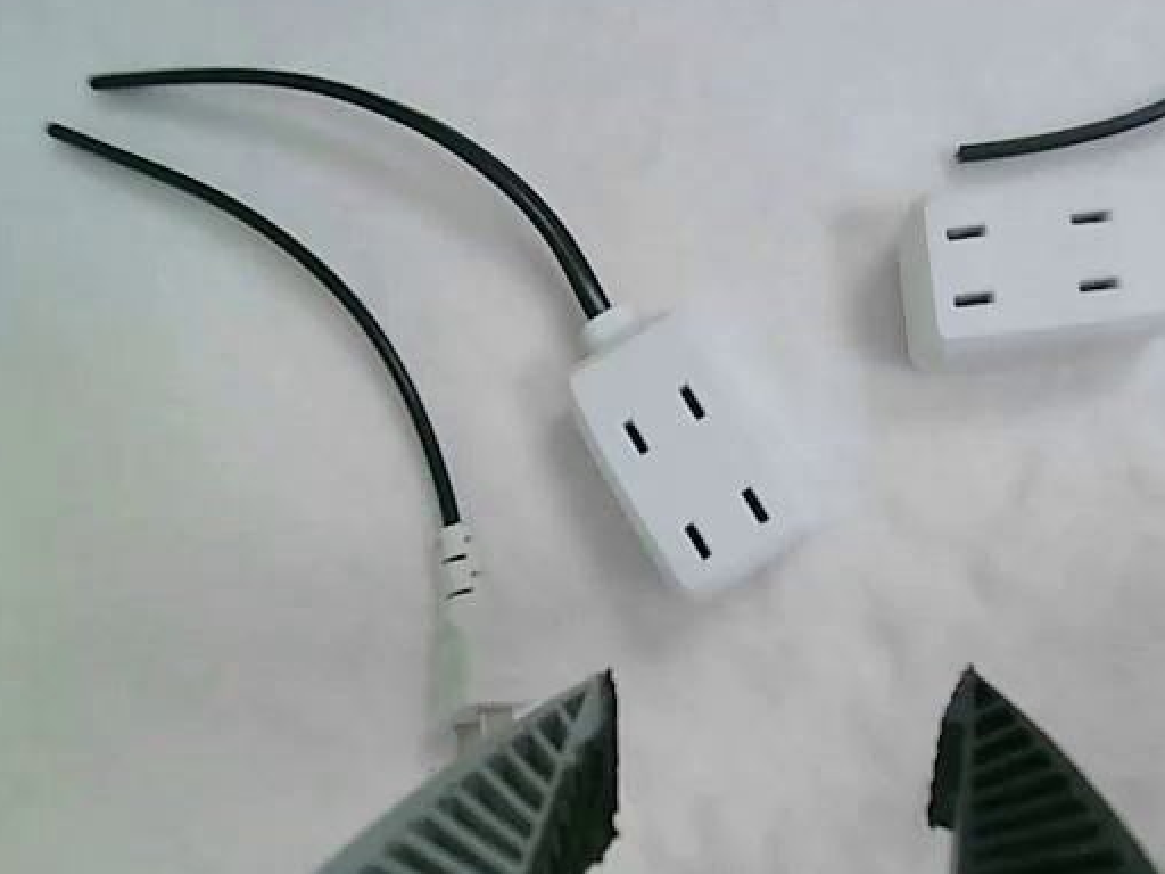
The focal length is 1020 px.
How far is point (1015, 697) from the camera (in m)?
0.196
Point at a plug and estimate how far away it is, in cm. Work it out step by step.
Pixel: (1018, 271)
Edge pixels: (1053, 184), (1069, 350)
Size in pixels = sqrt((1069 - 1053)^2 + (350 - 184)^2) = 167 px
True size: about 2.9 cm
Depth = focal length * true size / size in pixels = 1020 * 2.9 / 167 = 17.7 cm
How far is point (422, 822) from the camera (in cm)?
10.0
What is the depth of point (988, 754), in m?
0.108
